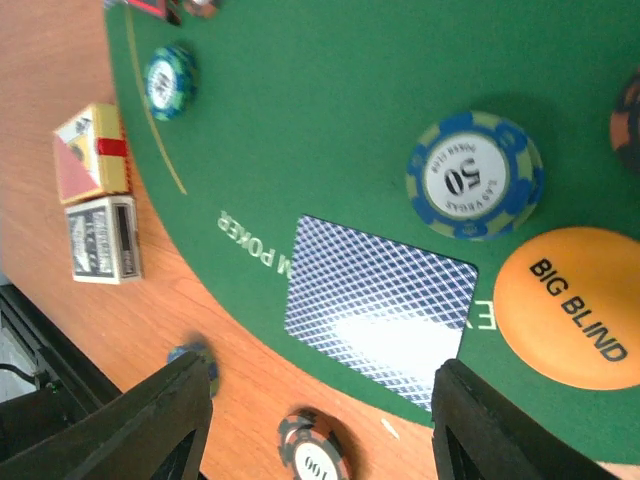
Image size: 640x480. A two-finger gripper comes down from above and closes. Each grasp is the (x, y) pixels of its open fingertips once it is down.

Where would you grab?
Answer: [[466, 267], [488, 83]]

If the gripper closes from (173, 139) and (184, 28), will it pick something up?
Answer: Yes

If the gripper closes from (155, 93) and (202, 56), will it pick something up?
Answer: Yes

